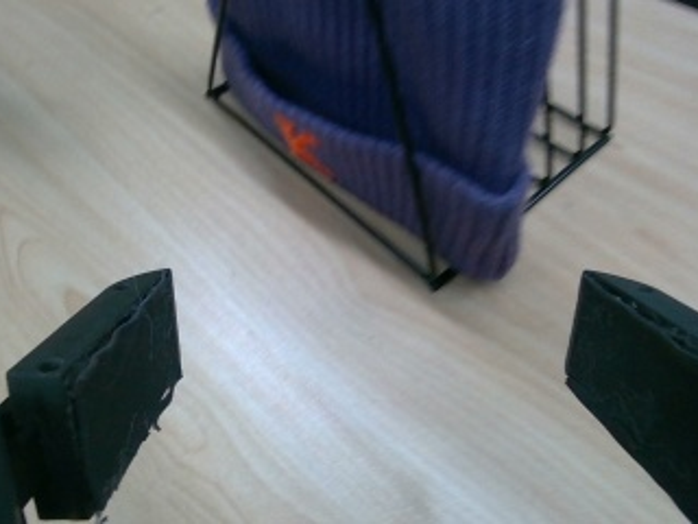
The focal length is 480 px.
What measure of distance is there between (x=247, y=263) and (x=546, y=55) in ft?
0.495

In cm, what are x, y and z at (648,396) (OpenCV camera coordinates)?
(4.7, 2.1, 7.6)

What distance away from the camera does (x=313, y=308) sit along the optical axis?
21.7 cm

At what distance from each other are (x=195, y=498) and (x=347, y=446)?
0.059 meters

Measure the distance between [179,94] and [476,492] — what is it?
10.85 inches

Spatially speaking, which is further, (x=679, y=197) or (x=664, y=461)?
(x=679, y=197)

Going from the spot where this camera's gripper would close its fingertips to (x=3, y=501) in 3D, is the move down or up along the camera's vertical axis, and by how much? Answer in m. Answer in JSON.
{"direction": "down", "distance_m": 0.019}

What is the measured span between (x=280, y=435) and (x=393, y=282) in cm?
8.6

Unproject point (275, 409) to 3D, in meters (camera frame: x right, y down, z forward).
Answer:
(-0.030, 0.060, 0.191)

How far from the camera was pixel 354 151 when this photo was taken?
0.206 m

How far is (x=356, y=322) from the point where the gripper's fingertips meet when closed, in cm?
10.3

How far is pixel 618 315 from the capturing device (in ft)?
0.270

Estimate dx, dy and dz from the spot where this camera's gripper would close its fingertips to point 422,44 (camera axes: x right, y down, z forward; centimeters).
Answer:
(2.0, -8.0, 4.7)

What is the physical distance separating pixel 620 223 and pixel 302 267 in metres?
0.168

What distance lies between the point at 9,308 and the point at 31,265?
0.079 feet

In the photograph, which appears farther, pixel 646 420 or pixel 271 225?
pixel 271 225

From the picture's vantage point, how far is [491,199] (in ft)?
0.575

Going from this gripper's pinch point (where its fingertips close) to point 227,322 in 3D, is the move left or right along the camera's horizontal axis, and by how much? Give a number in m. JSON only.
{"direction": "left", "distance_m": 0.059}

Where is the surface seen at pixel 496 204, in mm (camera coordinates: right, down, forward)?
(53, -21, 175)

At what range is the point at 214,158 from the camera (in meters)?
0.268

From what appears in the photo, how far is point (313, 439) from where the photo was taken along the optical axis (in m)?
0.185

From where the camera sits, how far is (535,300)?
224mm

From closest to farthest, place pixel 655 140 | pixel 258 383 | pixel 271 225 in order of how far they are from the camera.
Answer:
1. pixel 258 383
2. pixel 271 225
3. pixel 655 140

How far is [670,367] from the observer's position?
0.072m

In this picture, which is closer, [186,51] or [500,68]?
[500,68]

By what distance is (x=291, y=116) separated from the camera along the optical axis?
0.215 metres

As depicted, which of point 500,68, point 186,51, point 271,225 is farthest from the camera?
point 186,51
